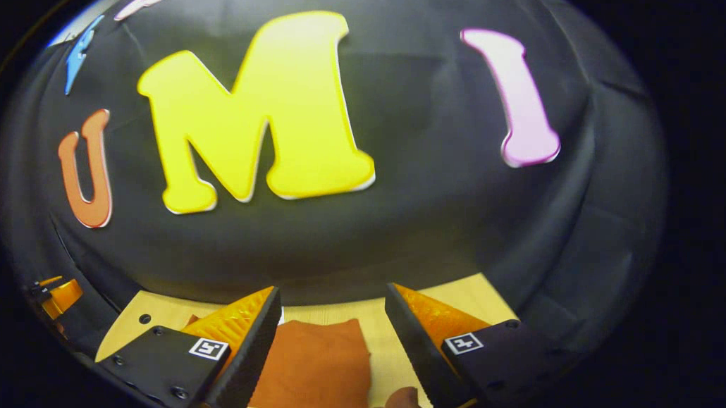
From the viewpoint of this photo, the wooden table at column 491, row 302 is 411 millimetres away.
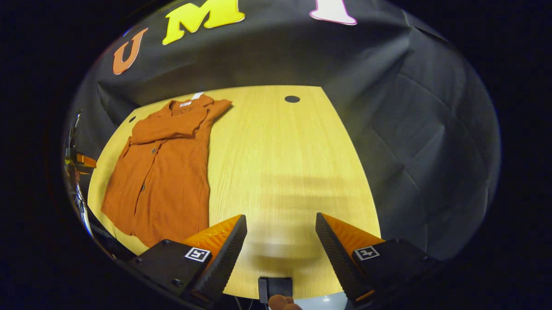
From the viewpoint of this photo, the shirt at column 163, row 171 is 276 millimetres away.
